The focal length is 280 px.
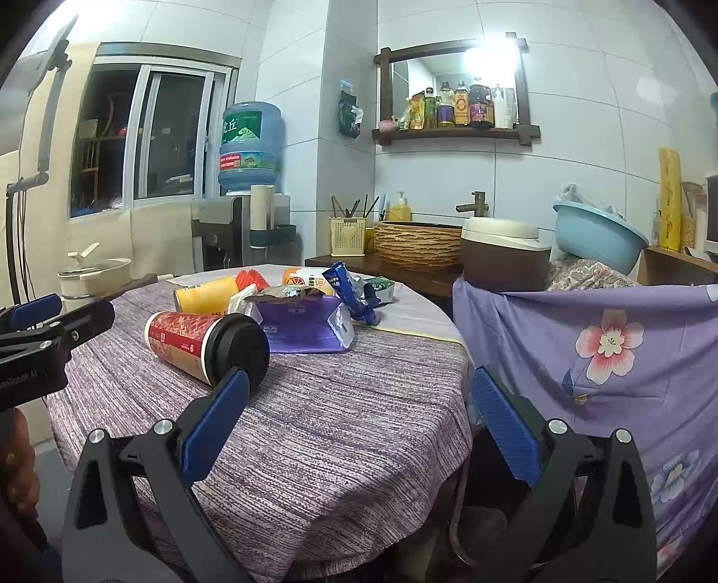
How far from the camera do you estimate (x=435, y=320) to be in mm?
488

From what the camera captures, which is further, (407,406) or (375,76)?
(375,76)

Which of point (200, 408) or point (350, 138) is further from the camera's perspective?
point (350, 138)

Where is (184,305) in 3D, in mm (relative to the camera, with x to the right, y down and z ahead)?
(-281, 25, 377)

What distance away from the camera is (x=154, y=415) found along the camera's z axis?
0.206m

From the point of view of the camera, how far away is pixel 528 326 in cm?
55.9

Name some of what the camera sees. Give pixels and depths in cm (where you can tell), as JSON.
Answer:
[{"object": "purple pouch", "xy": [300, 325], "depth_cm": 40.6}, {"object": "flowered cloth", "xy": [605, 350]}]

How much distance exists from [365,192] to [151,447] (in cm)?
131.1

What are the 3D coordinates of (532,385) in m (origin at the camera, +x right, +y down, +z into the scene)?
(0.407, 0.225, 0.530)

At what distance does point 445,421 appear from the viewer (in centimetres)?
25.5

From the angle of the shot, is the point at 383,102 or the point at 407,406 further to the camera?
the point at 383,102

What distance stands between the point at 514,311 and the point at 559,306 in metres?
0.119

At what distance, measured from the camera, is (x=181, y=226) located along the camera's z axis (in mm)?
1029

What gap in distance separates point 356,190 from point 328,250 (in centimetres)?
31.6

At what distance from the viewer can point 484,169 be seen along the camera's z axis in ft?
3.243

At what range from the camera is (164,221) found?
0.952 metres

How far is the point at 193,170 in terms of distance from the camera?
104.6 cm

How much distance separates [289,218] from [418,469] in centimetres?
109.7
